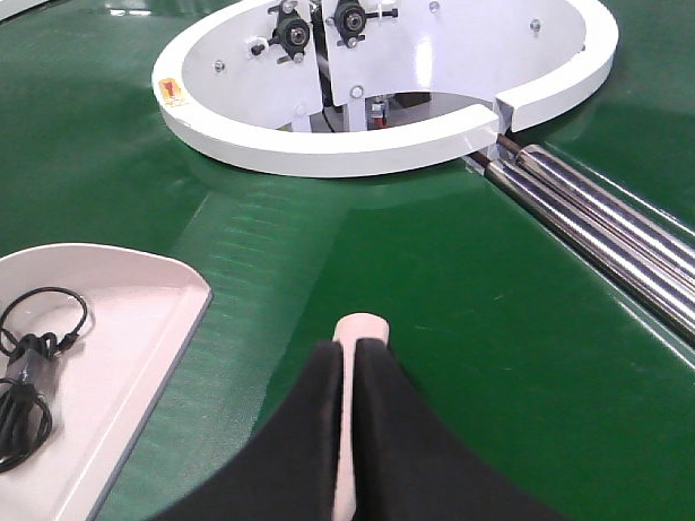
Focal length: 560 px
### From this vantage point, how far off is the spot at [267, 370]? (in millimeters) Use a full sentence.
The z-distance from the camera to the spot at [267, 370] is 432mm.

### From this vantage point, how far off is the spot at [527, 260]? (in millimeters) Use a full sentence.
The z-distance from the camera to the spot at [527, 260] is 490mm.

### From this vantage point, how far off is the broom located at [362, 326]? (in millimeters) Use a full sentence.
The z-distance from the camera to the broom located at [362, 326] is 380mm.

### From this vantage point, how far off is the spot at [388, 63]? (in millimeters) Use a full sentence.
The z-distance from the camera to the spot at [388, 63] is 1087mm.

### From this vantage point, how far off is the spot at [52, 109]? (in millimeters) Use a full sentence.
The z-distance from the camera to the spot at [52, 109] is 798mm.

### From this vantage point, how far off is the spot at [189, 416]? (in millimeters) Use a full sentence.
The z-distance from the camera to the spot at [189, 416] is 409mm.

